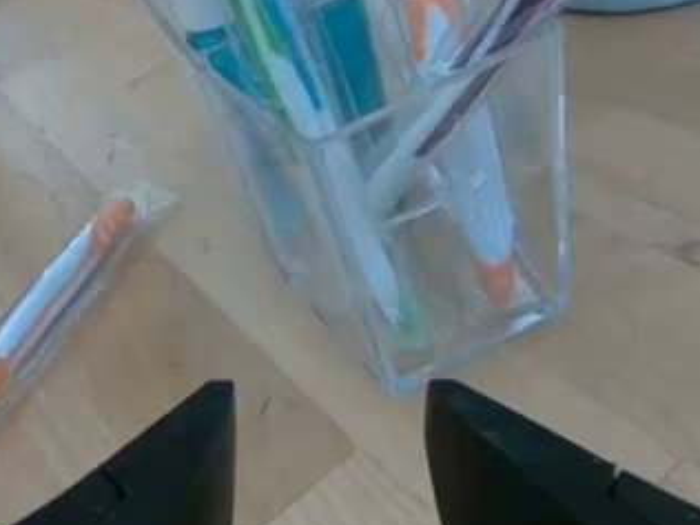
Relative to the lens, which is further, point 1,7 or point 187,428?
point 1,7

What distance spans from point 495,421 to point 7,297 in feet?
0.712

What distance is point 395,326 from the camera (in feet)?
0.563

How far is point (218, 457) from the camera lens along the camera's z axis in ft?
0.271

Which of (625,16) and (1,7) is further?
(1,7)

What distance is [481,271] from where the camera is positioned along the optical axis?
17.9 cm

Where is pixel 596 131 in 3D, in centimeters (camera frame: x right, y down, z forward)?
(7.7, -4.1, 24.0)

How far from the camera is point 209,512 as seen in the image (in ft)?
0.261

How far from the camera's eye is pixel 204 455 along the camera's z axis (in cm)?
7.7

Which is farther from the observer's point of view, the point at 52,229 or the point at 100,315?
the point at 52,229

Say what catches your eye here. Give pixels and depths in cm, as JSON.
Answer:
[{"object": "loose orange-and-white toothbrush", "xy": [3, 375], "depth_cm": 21.4}]

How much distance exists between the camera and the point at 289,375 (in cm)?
19.7

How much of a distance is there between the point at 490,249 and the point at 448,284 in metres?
0.013

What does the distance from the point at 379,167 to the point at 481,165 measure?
0.085 feet

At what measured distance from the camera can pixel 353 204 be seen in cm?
15.2

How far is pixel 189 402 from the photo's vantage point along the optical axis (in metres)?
0.094

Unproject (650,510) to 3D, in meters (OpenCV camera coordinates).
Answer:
(0.027, 0.023, 0.069)
